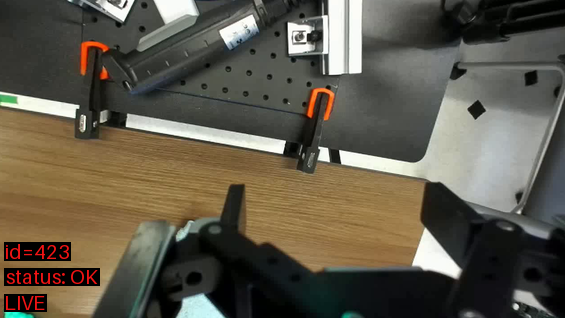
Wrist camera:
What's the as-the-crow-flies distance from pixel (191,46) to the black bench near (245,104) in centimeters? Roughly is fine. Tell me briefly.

roughly 10 cm

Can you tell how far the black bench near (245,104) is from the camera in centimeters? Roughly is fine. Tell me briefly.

41 cm.

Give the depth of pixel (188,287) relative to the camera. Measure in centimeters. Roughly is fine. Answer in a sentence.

I'd say 10 cm.

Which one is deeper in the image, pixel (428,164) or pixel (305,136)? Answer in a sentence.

That would be pixel (428,164).

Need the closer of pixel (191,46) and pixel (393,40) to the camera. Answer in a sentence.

That would be pixel (191,46).

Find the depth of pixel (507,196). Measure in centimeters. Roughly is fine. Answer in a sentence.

Its depth is about 146 cm.

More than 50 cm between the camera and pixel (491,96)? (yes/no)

Yes

